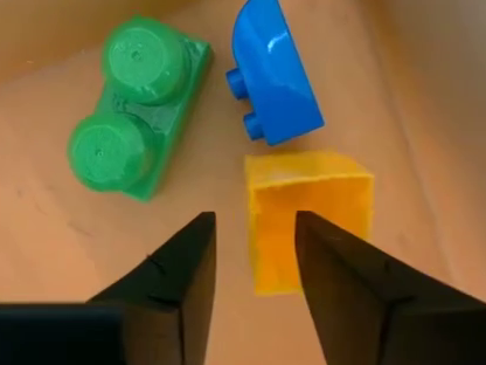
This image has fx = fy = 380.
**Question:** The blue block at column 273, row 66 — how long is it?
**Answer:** 4.5 cm

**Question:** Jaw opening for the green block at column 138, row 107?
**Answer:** 3.2 cm

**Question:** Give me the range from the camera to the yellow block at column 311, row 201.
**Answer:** 11.3 cm

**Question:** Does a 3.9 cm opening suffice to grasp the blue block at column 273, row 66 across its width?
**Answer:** yes

